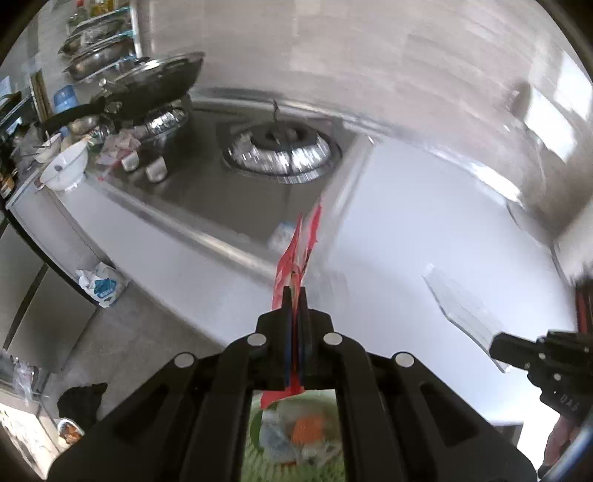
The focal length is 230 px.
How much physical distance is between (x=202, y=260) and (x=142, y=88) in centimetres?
39.2

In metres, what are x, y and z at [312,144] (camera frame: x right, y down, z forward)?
(0.036, -0.169, 0.372)

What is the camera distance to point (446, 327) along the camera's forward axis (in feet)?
0.728

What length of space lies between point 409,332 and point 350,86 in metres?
0.555

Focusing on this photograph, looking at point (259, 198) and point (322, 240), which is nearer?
point (322, 240)

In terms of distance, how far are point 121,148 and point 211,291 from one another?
0.444m

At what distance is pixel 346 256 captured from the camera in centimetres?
27.9

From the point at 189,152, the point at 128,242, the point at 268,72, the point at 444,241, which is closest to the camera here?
the point at 128,242

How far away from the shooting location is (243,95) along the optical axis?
0.595 metres

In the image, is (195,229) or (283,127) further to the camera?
(283,127)

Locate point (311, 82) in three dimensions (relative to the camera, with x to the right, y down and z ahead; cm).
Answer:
(5.1, -42.3, 50.2)

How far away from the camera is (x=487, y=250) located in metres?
0.300

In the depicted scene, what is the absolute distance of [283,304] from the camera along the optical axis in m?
0.102

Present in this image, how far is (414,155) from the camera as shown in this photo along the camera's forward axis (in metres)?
0.462

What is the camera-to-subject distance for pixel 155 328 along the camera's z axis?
966 millimetres

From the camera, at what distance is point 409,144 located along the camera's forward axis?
49.4 centimetres

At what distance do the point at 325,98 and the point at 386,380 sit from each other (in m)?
0.634

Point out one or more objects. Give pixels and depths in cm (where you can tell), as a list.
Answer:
- black cast burner (280,148): 35.7 cm
- dark wok (156,85): 32.9 cm
- red snack wrapper (297,248)
- white bowl (65,169)
- bin (293,438)
